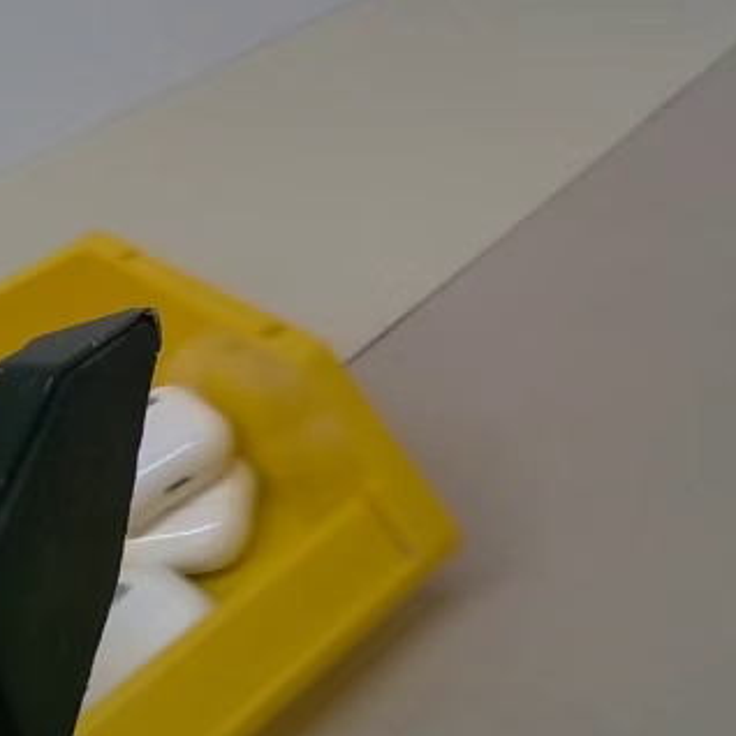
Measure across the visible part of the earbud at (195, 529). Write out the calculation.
Actual size ~ 2.0 cm
Endpoints: (180, 505), (220, 568)
Size in the image = sqrt((220 - 180)**2 + (568 - 505)**2) = 75 px
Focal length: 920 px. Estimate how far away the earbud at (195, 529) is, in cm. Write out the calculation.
Depth = focal length * actual size / size in the image = 920 * 2.0 / 75 = 24.5 cm
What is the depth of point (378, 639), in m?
0.24
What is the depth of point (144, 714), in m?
0.19
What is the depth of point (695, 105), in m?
0.49
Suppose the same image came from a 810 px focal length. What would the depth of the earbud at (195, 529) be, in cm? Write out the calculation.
Depth = focal length * actual size / size in the image = 810 * 2.0 / 75 = 21.6 cm
